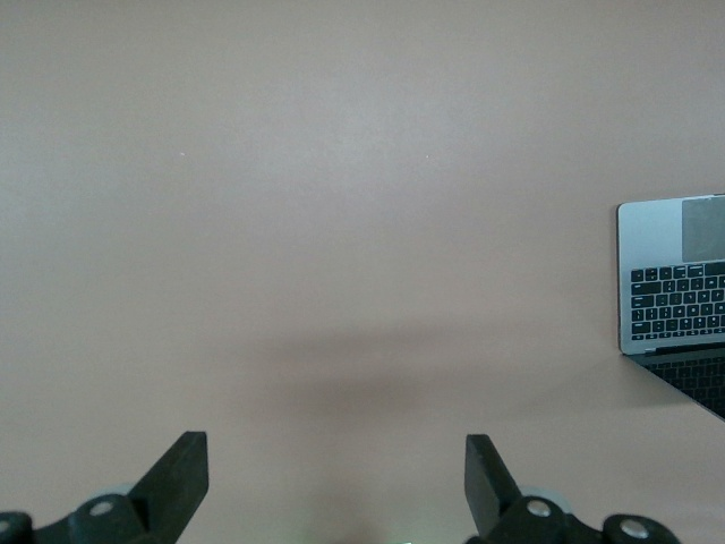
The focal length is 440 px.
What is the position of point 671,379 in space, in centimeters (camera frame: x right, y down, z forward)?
(36.9, 12.4, 52.6)

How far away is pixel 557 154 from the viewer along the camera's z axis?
0.582 m

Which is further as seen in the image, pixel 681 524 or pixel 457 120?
pixel 681 524

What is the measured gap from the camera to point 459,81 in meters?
0.571

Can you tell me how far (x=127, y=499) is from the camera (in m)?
0.108

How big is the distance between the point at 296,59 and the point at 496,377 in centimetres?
51.2

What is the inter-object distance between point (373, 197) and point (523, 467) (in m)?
0.447

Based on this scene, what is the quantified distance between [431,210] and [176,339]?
1.317 feet

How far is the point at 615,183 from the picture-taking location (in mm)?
586

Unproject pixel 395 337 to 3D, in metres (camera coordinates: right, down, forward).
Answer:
(0.042, 0.084, 0.617)

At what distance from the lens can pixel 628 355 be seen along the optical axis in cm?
61.1

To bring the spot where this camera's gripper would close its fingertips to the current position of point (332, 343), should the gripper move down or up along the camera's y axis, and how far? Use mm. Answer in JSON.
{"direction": "down", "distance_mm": 32}

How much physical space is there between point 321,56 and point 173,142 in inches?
8.96

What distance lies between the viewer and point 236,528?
66.0cm

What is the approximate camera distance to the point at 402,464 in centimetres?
64.1

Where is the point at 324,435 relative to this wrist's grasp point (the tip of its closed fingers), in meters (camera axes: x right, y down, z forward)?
(-0.050, 0.169, 0.473)

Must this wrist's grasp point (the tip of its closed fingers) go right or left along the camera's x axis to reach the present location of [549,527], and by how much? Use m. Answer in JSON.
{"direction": "right", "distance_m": 0.052}

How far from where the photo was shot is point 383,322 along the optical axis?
2.015 ft

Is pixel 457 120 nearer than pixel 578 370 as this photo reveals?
Yes

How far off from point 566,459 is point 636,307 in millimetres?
240

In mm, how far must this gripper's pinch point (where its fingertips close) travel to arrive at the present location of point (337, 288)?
448

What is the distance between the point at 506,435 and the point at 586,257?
0.276m

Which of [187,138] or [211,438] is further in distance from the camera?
[211,438]

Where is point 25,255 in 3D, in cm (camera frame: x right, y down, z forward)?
(-47.8, -3.0, 61.1)

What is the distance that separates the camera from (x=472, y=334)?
615 mm
